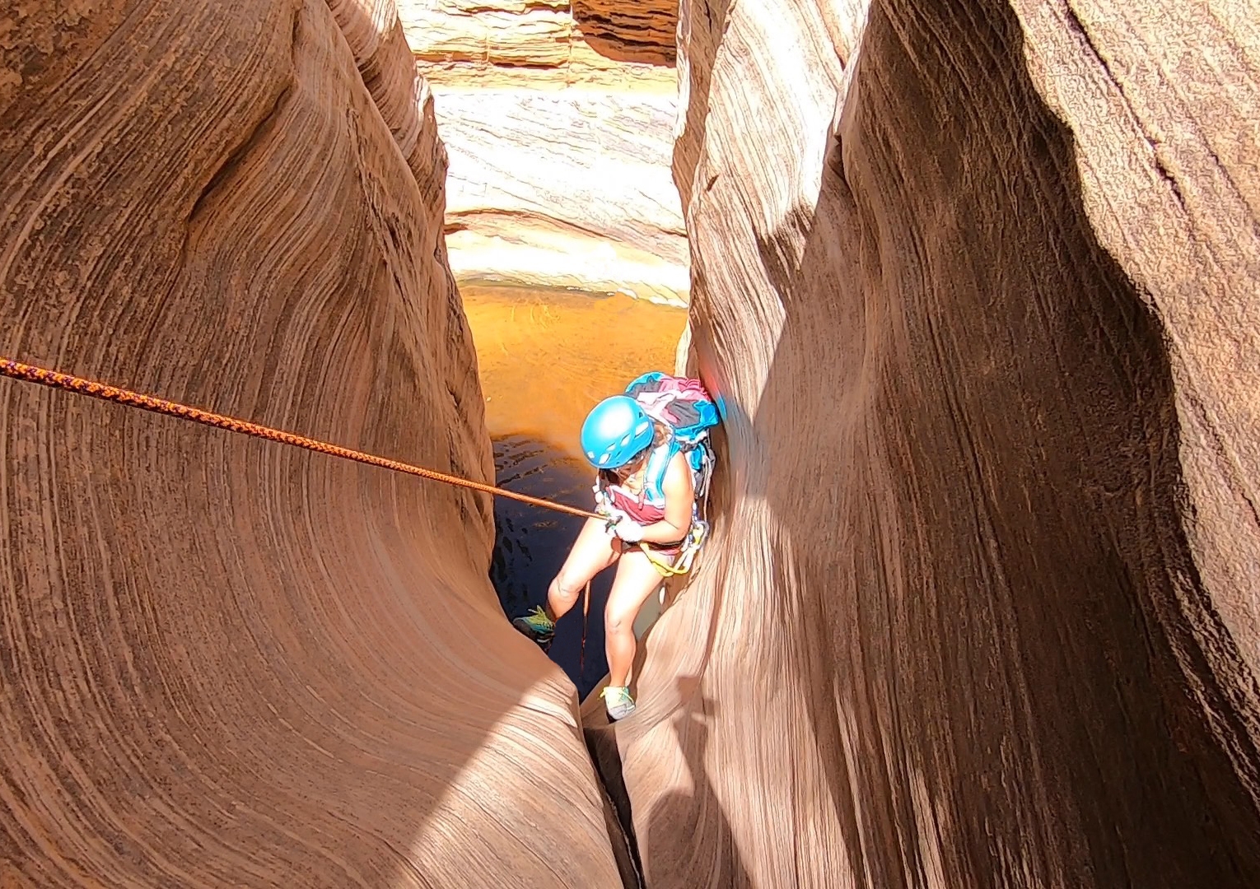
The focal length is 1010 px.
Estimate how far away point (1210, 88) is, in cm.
144.8
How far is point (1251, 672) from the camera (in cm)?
133.4
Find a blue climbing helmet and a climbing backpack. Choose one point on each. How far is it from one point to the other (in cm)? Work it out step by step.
Blue climbing helmet: at (615, 432), depth ≈ 325.1 cm
Climbing backpack: at (682, 423), depth ≈ 341.2 cm
Difference in the image plane ≈ 22.7 cm
Depth difference = 341.2 - 325.1 = 16.1 cm
Straight-line distance = sqrt(difference in the image plane^2 + depth difference^2) = sqrt(22.7^2 + 16.1^2) = 27.8 cm
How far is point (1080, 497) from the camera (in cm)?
152.6
